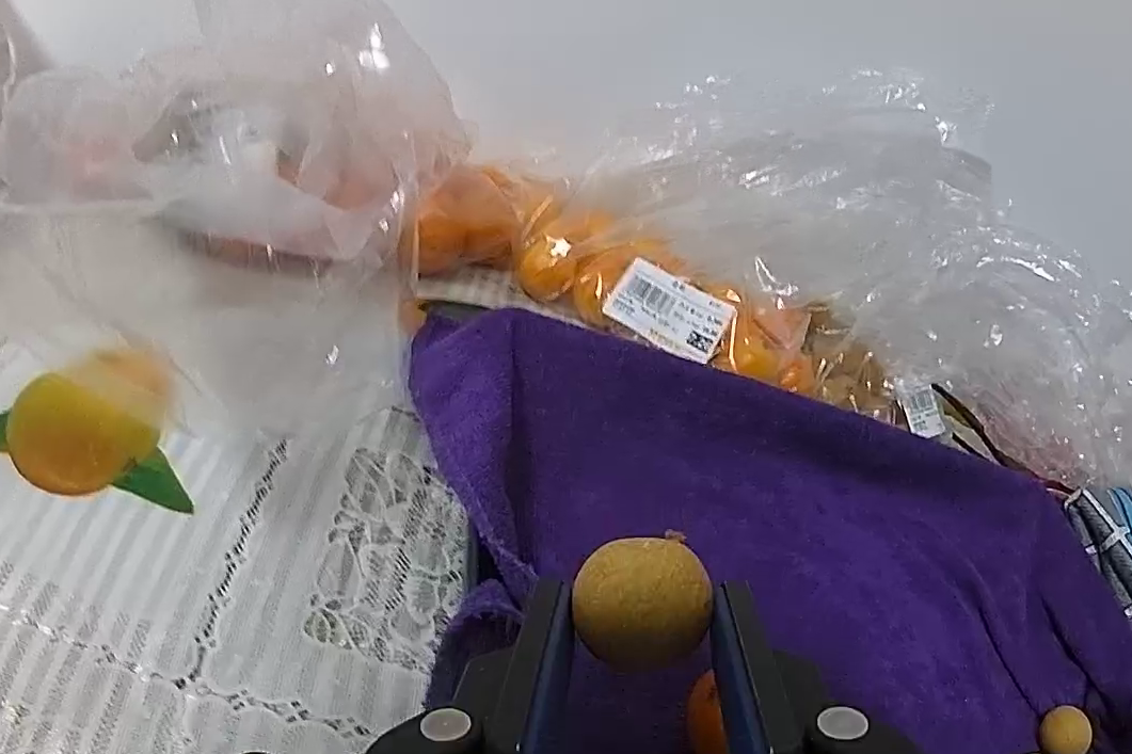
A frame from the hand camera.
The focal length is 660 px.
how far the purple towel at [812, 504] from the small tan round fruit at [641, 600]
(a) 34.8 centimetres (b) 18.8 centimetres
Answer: b
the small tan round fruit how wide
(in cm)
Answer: 2.5 centimetres
